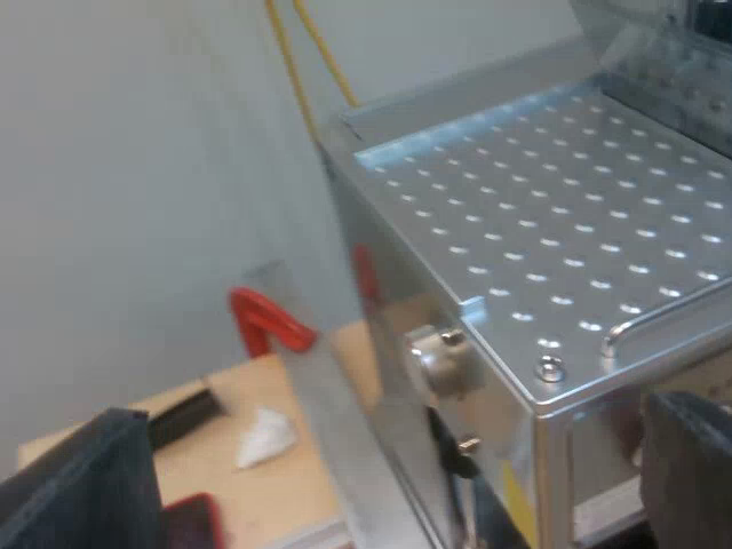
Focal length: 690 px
Camera-to-pixel (47, 442) range?
71.8 centimeters.
Is it pixel (645, 365) or pixel (113, 256) that's closer to the camera?
pixel (645, 365)
Guess how far pixel (225, 445) is from the lens.
Its depth is about 67.2 centimeters.
Would you say pixel (691, 251) or pixel (294, 332) is farther from the camera?
Pixel (294, 332) is deeper.
What's the depth of pixel (92, 102) in this frame?
Maybe 61.2 centimeters.
Give an estimate of the distance between pixel (294, 332) and pixel (691, 251).
Straight line: 45.2 centimeters.
